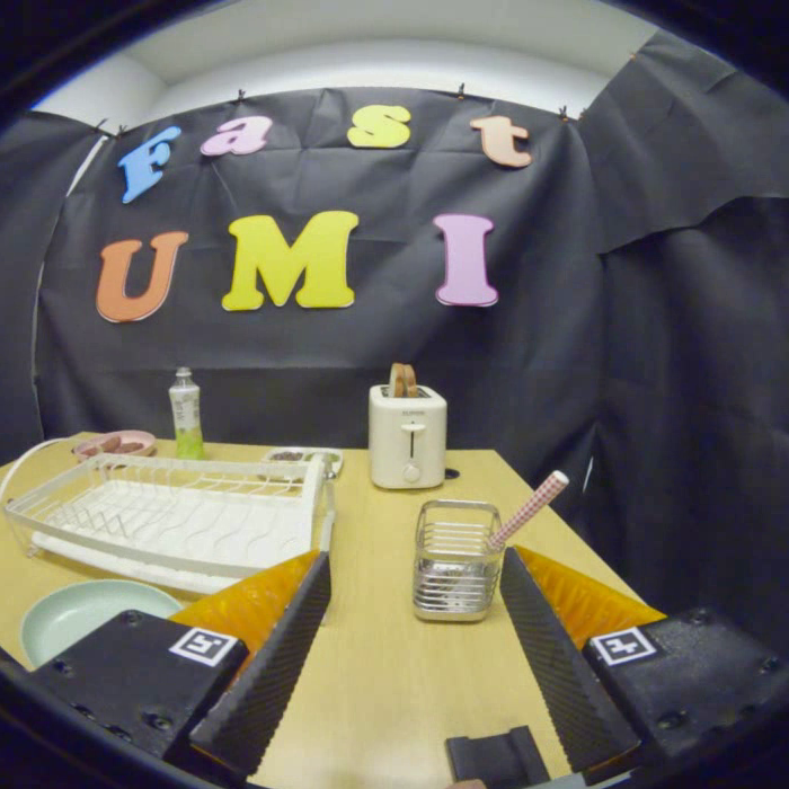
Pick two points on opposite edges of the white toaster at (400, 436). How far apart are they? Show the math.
Real size ≈ 12.2 cm
Edge pixels: (369, 436), (445, 436)
Size in the image = 445 − 369 = 76 px
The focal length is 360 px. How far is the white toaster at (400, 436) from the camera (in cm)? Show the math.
Depth = focal length × real size ÷ size in the image = 360 × 12.2 ÷ 76 = 57.8 cm
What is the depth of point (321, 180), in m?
0.772
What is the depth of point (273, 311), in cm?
82.9
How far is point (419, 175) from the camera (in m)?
0.816
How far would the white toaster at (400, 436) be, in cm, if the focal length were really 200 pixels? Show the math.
Depth = focal length × real size ÷ size in the image = 200 × 12.2 ÷ 76 = 32.1 cm
